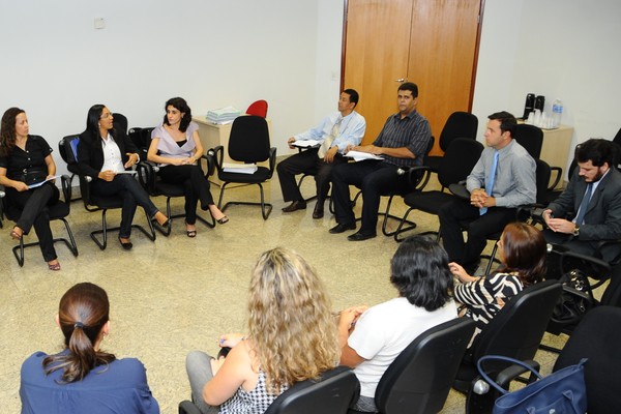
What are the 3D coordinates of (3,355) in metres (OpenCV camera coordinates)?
(-1.66, 0.80, 3.01)

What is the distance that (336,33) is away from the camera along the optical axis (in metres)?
7.02

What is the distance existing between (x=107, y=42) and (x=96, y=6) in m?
0.35

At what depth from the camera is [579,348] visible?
2006mm

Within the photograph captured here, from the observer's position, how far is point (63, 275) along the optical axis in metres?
3.95

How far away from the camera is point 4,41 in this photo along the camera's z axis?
16.5 feet

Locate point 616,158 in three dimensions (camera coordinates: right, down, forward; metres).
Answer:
(1.84, -0.29, 3.35)

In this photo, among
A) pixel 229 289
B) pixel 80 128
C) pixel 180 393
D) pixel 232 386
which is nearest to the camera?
pixel 232 386

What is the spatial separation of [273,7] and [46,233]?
3972 mm

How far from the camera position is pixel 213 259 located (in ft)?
14.1

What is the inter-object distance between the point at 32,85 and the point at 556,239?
4.74 m

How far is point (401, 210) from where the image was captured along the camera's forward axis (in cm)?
553

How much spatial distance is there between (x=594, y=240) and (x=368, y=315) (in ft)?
6.56

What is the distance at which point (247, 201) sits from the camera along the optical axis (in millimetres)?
5656

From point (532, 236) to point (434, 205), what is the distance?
1.84 metres

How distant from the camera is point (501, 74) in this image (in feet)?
20.8

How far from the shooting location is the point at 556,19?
228 inches

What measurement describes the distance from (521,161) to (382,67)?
3.43 m

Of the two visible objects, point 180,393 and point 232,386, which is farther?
point 180,393

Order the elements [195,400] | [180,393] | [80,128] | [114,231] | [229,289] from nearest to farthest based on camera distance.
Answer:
1. [195,400]
2. [180,393]
3. [229,289]
4. [114,231]
5. [80,128]

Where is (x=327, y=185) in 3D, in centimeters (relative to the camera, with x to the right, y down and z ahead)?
(16, -20, 528)

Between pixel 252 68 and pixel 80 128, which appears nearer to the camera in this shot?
pixel 80 128

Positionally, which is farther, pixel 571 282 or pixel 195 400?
pixel 571 282
